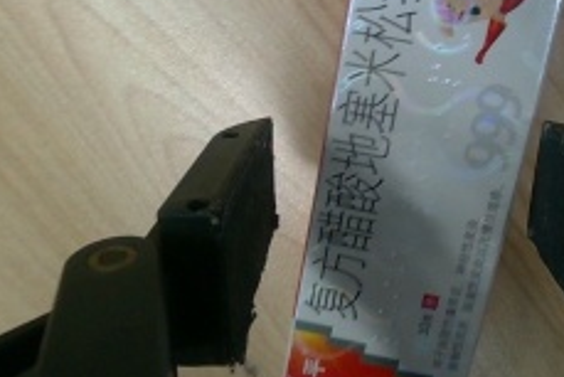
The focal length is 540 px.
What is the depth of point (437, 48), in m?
0.102
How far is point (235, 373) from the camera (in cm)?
14.6
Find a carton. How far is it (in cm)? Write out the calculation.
Pixel: (432, 151)
Edge pixels: (332, 118), (523, 153)
Size in the image = √((523 − 332)² + (153 − 118)²) = 194 px
Actual size ≈ 3.8 cm
Distance from the camera = focal length × actual size / size in the image = 540 × 3.8 / 194 = 10.6 cm
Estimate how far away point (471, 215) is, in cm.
10.8
